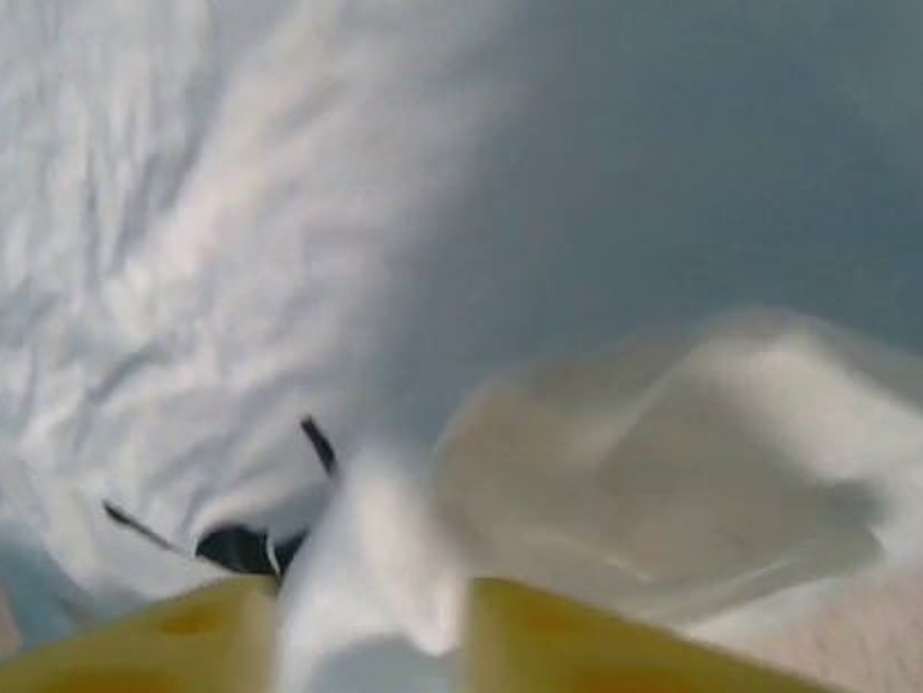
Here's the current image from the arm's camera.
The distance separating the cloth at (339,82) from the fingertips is 14.9 centimeters.
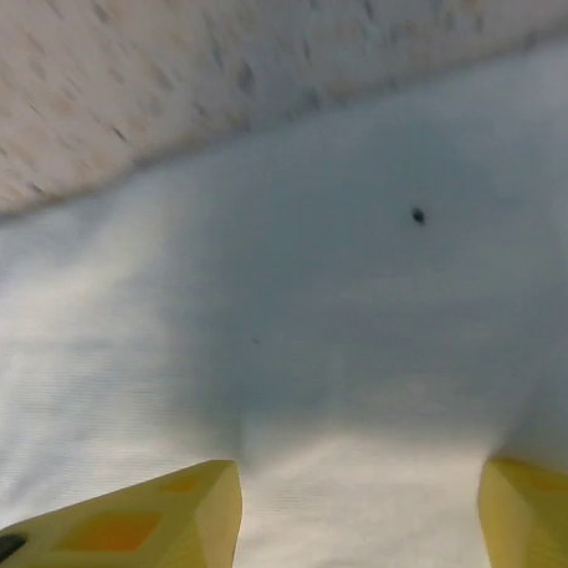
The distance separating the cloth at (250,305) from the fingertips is 4.1 centimeters.
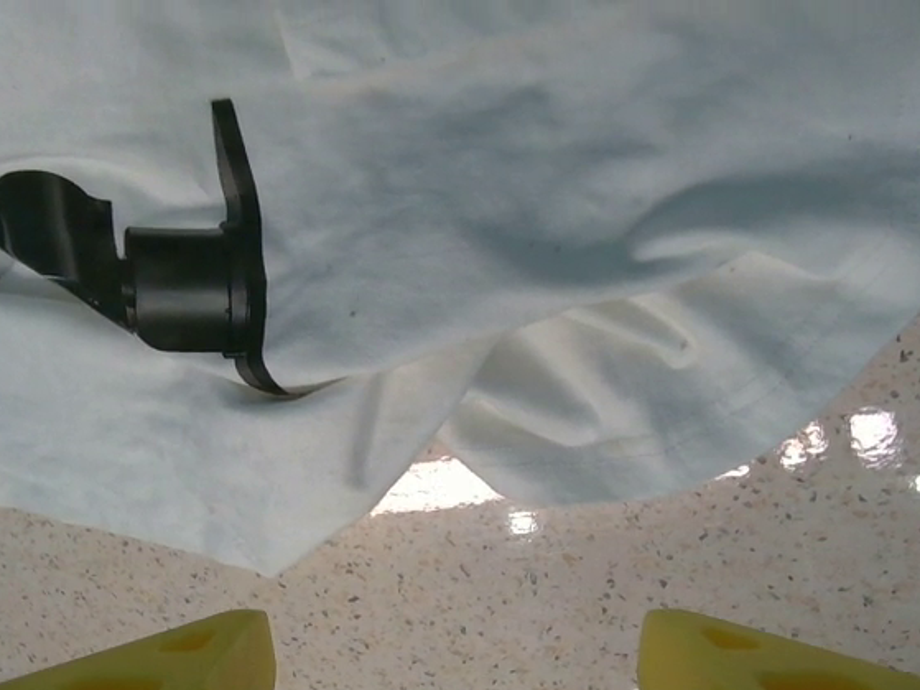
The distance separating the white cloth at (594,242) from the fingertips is 12.7 centimeters.
